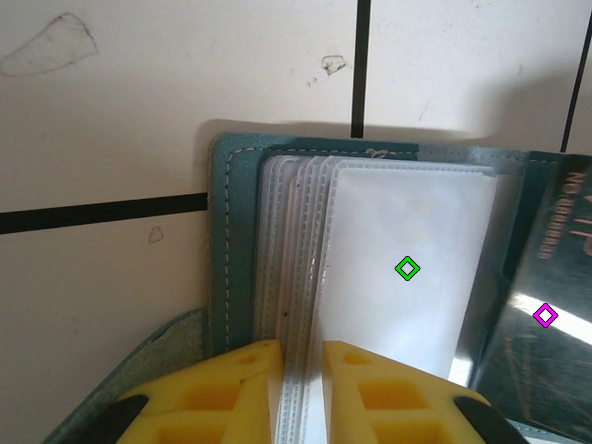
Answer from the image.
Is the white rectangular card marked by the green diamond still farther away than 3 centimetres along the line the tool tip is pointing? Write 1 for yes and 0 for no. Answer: 0
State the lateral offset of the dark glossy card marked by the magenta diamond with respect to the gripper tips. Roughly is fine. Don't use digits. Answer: right seven centimetres
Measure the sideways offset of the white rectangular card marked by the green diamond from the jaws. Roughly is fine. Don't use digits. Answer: right three centimetres
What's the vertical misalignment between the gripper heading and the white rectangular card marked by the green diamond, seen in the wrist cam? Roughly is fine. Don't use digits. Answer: up two centimetres
